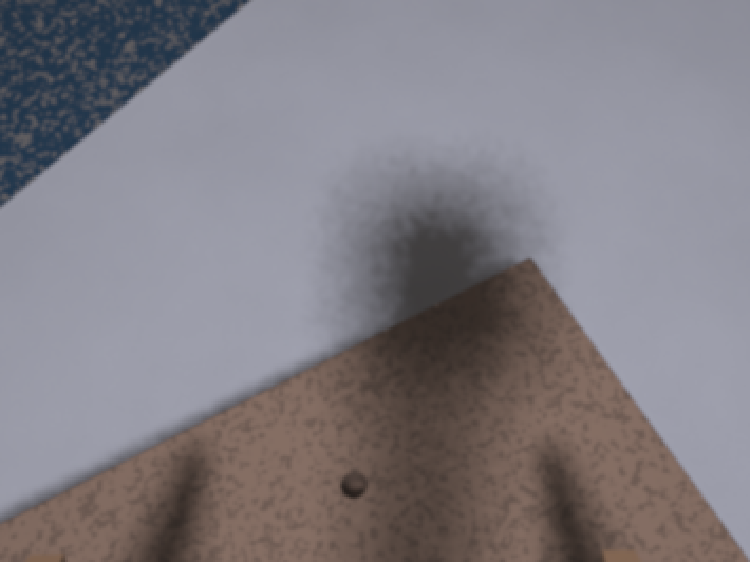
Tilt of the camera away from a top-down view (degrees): 29
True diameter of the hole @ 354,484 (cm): 0.5
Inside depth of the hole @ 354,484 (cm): 0.8
